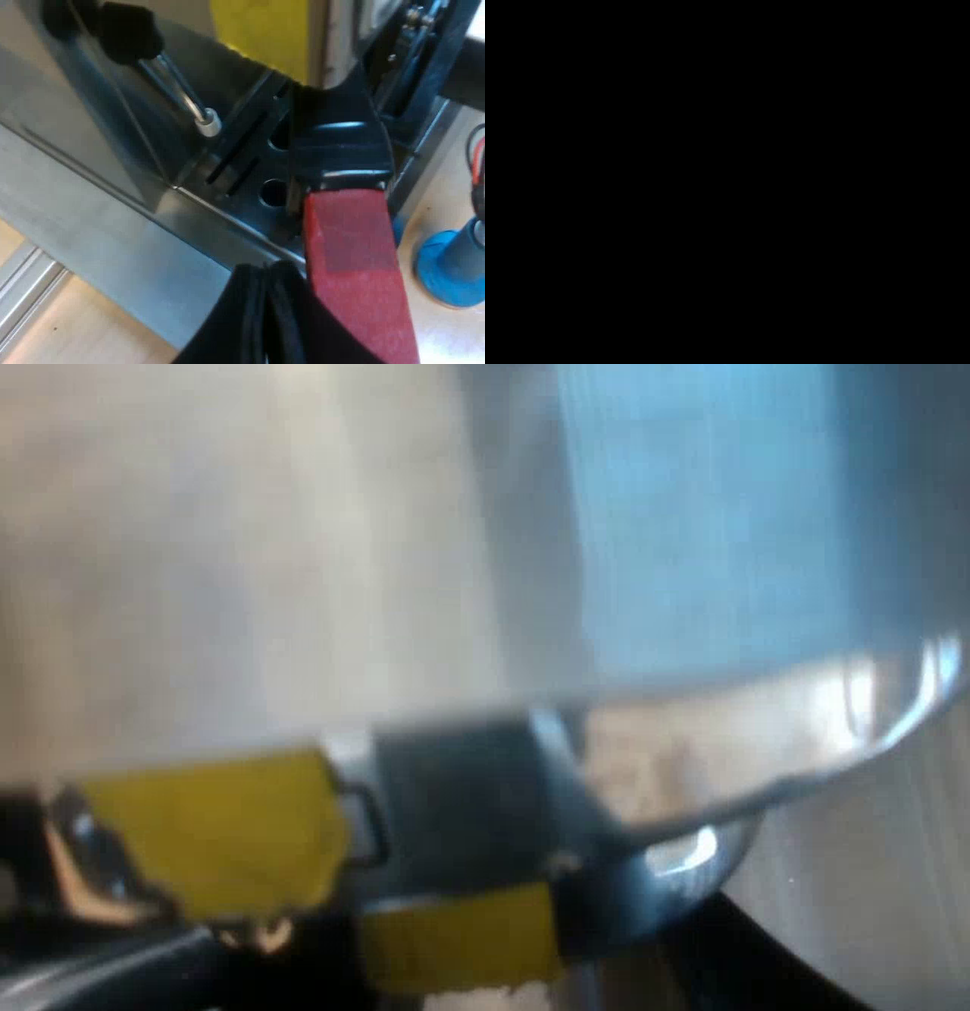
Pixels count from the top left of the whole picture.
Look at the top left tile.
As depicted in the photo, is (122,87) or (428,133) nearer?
(122,87)

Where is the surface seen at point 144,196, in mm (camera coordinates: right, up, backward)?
(-62, -2, -276)

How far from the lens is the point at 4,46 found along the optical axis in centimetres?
20.8

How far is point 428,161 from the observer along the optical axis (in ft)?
0.956

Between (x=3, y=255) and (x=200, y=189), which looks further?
(x=3, y=255)

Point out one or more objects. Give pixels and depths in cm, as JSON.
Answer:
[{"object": "black knob", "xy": [125, 34], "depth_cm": 18.2}, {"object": "steam wand", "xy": [182, 94], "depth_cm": 24.1}, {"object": "blue tamper", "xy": [455, 265], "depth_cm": 27.2}, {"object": "drip tray", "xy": [251, 173], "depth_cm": 28.9}]

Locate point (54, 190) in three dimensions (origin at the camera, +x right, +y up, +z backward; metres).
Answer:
(-0.127, 0.002, -0.304)

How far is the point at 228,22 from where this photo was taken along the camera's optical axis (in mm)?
98

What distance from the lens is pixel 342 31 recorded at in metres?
0.089

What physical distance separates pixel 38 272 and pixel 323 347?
0.908ft

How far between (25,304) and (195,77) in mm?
189

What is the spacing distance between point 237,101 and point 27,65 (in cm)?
13.7

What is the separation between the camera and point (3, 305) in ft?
0.975

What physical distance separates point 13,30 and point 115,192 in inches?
5.09

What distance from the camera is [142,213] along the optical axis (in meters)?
0.291

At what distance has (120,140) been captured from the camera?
9.18 inches

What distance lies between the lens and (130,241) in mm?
283

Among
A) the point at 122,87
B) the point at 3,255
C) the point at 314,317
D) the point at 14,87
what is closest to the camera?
the point at 314,317
